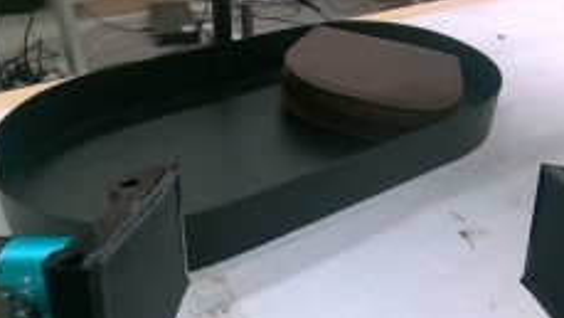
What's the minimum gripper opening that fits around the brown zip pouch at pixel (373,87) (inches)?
I'd estimate 4.1 in.
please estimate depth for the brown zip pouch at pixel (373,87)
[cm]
Somewhere near 31.2 cm.
